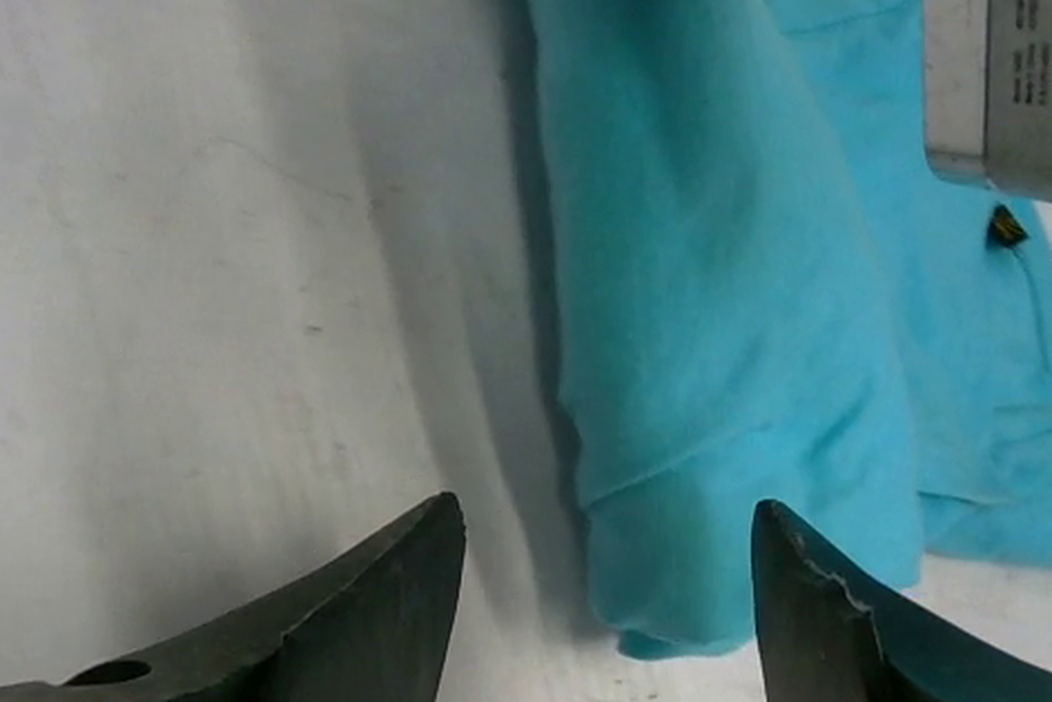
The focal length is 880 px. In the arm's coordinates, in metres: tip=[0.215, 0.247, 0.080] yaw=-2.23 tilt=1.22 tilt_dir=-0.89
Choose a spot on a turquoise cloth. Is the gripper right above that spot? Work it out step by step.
Turquoise cloth: pixel (796, 322)
Spot straight below the gripper: (462, 555)
Gap right in the picture ≈ 0.051 m
Gap up in the picture ≈ 0.050 m
Picture right, in the arm's axes = (cos(yaw), sin(yaw)) = (cos(-2.23), sin(-2.23)) = (-0.612, -0.790)
Picture up, in the arm's axes = (-sin(yaw), cos(yaw)) = (0.790, -0.612)
Move = gap right × picture right + gap up × picture up = 0.051 × (-0.612, -0.790) + 0.050 × (0.790, -0.612) = (0.008, -0.071) m
Target = tip + move = (0.215, 0.247) + (0.008, -0.071) = (0.223, 0.176) m
Length of the move = √(0.008² + (-0.071)²) = 0.071 m
Lined up (within 0.02 m)? 0.071 ≥ 0.02, so no
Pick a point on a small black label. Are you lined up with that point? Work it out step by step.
Small black label: pixel (1004, 230)
Spot straight below the gripper: (462, 555)
Gap right in the picture ≈ 0.187 m
Gap up in the picture ≈ 0.128 m
Picture right, in the arm's axes = (cos(yaw), sin(yaw)) = (cos(-2.23), sin(-2.23)) = (-0.612, -0.790)
Picture up, in the arm's axes = (-sin(yaw), cos(yaw)) = (0.790, -0.612)
Move = gap right × picture right + gap up × picture up = 0.187 × (-0.612, -0.790) + 0.128 × (0.790, -0.612) = (-0.013, -0.226) m
Target = tip + move = (0.215, 0.247) + (-0.013, -0.226) = (0.202, 0.021) m
Length of the move = √((-0.013)² + (-0.226)²) = 0.226 m
Lined up (within 0.02 m)? 0.226 ≥ 0.02, so no
